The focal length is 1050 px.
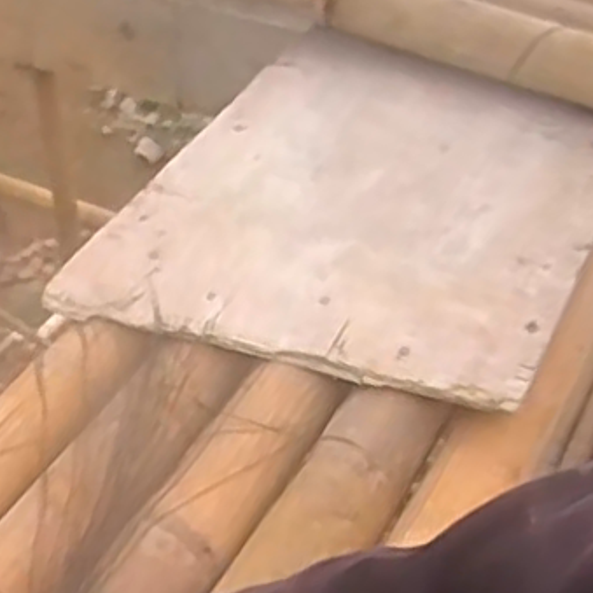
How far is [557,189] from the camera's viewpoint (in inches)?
36.14

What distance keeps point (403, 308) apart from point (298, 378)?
0.11 meters

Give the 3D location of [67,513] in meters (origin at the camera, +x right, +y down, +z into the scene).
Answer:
(-0.153, 0.145, 0.694)

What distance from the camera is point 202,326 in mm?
817

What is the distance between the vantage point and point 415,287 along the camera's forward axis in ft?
2.75

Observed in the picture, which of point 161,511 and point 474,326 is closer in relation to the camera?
point 161,511

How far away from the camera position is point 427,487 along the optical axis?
723mm

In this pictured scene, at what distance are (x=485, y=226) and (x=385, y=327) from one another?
14.9 centimetres

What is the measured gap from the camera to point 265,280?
84.6 cm

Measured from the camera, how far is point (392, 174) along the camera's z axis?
953 mm

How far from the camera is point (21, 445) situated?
2.447 feet

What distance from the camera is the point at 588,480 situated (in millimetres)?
365

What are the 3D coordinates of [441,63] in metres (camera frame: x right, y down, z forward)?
(0.145, -0.233, 1.058)

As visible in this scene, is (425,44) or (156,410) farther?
(425,44)

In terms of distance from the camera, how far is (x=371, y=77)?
1078 millimetres

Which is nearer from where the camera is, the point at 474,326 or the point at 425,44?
the point at 474,326

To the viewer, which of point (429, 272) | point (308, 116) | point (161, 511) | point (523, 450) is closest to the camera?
point (161, 511)

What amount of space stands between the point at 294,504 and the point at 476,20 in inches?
21.39

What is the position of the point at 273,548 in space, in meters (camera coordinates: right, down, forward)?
(-0.015, 0.166, 0.686)

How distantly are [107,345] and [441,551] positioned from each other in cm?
48.5

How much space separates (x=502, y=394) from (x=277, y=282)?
21.1cm

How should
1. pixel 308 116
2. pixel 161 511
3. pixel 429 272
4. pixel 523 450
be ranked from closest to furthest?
pixel 161 511, pixel 523 450, pixel 429 272, pixel 308 116

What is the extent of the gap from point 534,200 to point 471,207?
0.175ft
